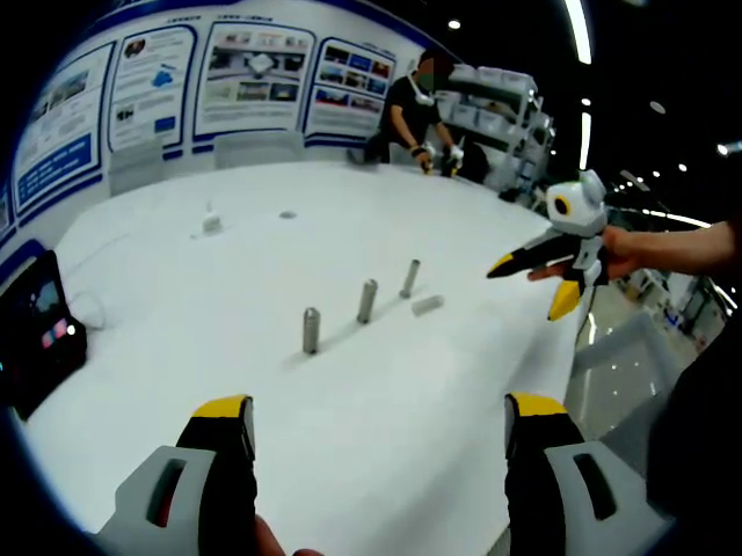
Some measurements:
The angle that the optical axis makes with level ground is 34°.
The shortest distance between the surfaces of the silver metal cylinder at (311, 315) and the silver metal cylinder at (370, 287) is 2.6in.
